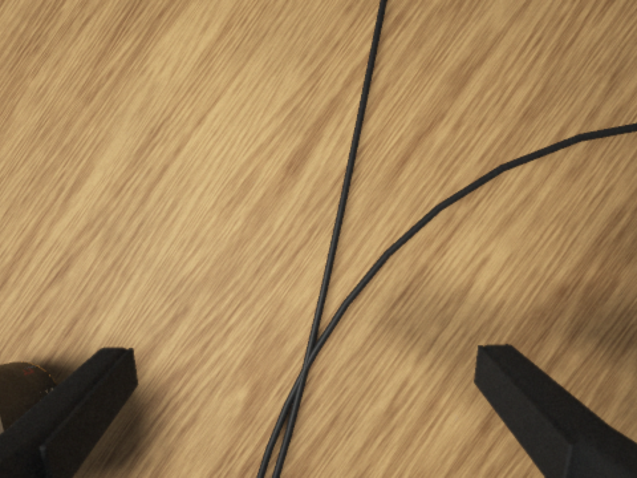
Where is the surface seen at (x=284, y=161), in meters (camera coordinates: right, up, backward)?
(-0.020, 0.046, -0.206)

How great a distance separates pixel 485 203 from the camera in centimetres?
18.6

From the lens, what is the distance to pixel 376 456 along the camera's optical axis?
7.07 inches

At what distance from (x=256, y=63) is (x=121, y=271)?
15.4cm

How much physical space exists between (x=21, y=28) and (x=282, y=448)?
1.109 ft

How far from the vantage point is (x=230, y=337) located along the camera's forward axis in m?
0.198

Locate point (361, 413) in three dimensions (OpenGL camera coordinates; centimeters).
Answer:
(2.2, -8.9, -18.3)

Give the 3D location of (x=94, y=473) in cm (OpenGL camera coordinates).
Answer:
(-13.1, -13.7, -20.0)

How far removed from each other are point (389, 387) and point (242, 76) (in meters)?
0.198

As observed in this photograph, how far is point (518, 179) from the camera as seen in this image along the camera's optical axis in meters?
0.185

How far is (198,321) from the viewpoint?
0.202 m

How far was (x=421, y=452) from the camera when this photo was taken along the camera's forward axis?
0.177 metres

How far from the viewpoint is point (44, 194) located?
0.752 ft

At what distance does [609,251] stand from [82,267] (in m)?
0.291

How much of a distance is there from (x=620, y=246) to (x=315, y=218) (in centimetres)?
14.7

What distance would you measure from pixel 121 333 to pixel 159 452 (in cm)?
7.1

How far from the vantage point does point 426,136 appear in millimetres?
195

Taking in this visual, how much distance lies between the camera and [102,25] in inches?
9.38
